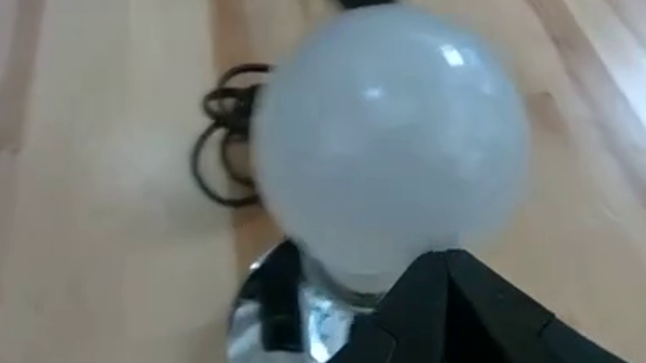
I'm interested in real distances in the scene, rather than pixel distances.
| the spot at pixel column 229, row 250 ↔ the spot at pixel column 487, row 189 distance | 15.3 centimetres |
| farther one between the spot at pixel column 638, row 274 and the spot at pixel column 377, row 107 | the spot at pixel column 638, row 274 |
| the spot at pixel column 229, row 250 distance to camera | 24.9 centimetres |
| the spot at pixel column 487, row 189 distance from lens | 12.0 centimetres |
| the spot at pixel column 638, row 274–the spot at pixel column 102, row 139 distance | 26.2 centimetres |
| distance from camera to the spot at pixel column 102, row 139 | 28.4 centimetres |
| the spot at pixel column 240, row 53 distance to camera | 31.9 centimetres |
